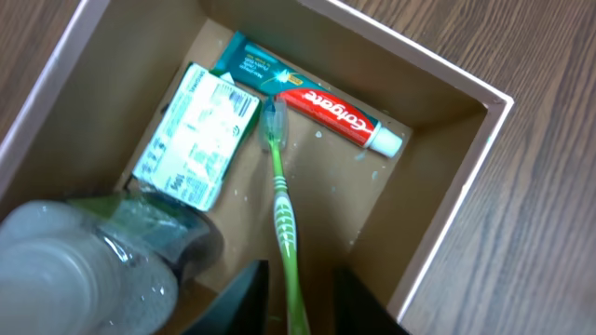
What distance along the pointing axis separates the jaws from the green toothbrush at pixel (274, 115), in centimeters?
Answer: 13.3 centimeters
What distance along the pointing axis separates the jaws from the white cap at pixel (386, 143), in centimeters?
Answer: 13.4 centimeters
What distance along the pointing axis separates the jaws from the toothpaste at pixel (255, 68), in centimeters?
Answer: 15.6 centimeters
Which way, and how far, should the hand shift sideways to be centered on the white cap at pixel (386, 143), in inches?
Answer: 2.5 inches right
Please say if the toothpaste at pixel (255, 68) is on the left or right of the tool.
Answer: left
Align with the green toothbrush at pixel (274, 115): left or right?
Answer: left
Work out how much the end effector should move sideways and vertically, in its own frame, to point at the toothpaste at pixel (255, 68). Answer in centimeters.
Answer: 3.1 centimeters left and 4.1 centimeters up
